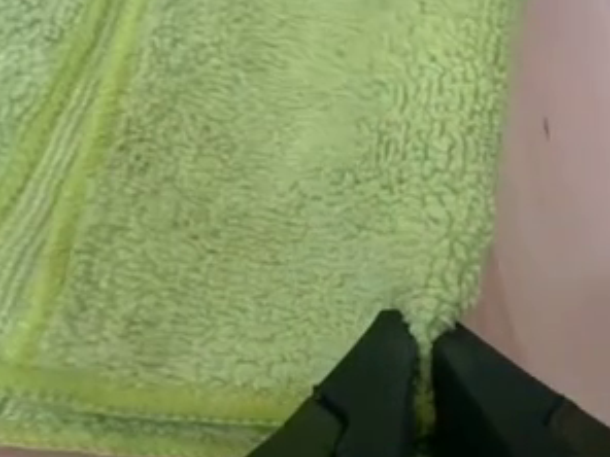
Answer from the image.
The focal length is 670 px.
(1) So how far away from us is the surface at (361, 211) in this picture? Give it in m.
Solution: 0.12 m.
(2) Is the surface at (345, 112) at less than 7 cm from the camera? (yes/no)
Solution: No.
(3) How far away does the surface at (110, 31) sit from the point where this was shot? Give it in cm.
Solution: 13 cm.
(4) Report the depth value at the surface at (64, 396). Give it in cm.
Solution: 11 cm.
